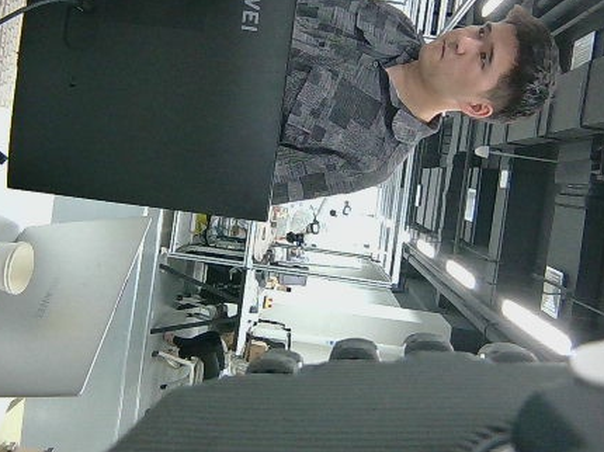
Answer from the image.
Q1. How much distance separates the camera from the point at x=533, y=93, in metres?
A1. roughly 1.06 metres

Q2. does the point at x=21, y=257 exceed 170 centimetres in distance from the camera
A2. no

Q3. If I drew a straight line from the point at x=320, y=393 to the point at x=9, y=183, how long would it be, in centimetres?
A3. roughly 80 centimetres

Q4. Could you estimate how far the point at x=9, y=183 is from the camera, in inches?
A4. roughly 32 inches

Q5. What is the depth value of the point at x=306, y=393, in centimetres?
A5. roughly 10 centimetres

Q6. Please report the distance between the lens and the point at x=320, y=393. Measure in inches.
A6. roughly 4 inches

